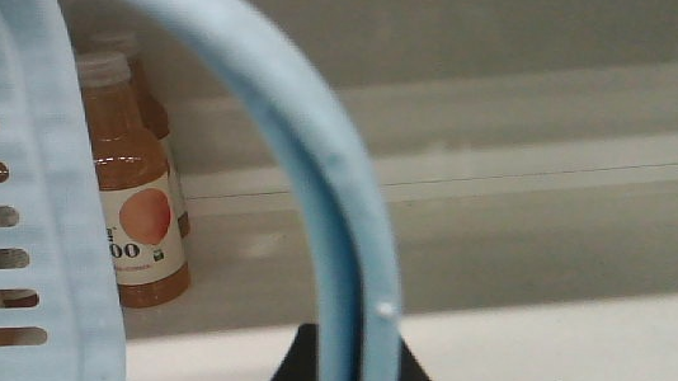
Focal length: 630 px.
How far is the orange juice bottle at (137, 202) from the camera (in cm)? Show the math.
Real size ~ 19.2 cm
Edge pixels: (106, 52), (158, 303)
Size in pixels = sqrt((158 - 106)**2 + (303 - 52)**2) = 256 px
Distance from the camera = focal length * real size / size in pixels = 630 * 19.2 / 256 = 47.2 cm
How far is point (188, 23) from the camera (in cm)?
7.4
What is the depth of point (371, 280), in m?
0.082
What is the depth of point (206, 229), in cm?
57.6
